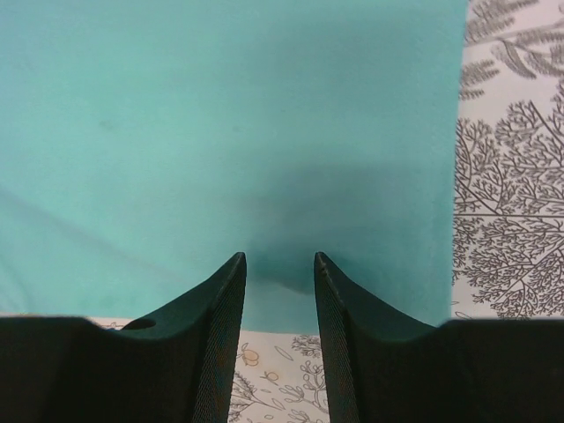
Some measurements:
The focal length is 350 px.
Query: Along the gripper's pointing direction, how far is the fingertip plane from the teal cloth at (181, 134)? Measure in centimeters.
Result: 4.7cm more.
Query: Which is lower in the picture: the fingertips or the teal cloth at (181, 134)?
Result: In the picture, the fingertips appear lower than the teal cloth at (181, 134).
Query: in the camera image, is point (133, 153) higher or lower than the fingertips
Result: Point (133, 153) is higher in the camera image.
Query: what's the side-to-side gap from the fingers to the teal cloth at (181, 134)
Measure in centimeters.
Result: Something like 4.5cm to the left.
